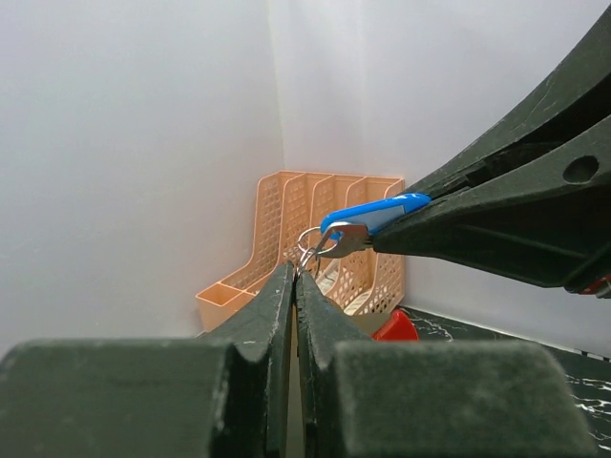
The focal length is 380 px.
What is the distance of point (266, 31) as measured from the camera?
837 millimetres

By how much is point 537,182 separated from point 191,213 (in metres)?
0.71

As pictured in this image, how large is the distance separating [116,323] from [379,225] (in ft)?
2.15

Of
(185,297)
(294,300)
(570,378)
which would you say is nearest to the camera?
(294,300)

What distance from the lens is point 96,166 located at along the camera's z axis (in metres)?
0.62

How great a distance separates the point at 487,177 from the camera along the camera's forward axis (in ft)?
0.47

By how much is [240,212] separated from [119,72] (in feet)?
1.21

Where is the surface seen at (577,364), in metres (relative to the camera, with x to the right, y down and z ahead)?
(0.457, 0.219, 0.606)

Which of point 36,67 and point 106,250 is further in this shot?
point 106,250

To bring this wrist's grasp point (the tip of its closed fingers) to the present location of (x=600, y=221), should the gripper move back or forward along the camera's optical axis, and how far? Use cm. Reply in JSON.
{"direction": "back", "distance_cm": 2.0}

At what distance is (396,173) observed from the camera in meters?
0.76

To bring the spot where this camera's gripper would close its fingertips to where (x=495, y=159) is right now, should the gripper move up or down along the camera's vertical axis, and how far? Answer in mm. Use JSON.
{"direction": "up", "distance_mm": 45}

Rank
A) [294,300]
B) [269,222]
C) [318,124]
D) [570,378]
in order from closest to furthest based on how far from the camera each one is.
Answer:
[294,300] < [570,378] < [318,124] < [269,222]

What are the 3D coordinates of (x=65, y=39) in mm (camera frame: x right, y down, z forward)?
(-351, -289, 556)

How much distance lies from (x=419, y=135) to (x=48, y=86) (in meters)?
0.62

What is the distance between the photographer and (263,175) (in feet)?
2.96

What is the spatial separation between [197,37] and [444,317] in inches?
29.08

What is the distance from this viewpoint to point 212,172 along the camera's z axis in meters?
0.79

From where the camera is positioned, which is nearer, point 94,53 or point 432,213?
point 432,213

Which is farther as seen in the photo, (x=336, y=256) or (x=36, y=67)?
(x=36, y=67)

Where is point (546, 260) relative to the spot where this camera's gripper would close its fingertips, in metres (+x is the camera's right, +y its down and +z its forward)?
(0.102, -0.007, 0.001)

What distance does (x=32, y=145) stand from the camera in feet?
1.79

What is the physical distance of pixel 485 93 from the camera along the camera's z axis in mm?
615

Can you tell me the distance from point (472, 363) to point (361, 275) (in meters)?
0.79

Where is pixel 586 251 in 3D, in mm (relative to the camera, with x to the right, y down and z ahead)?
(106, 7, 136)

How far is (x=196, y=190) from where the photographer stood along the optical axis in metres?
0.77

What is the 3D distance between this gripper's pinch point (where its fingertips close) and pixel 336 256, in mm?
29
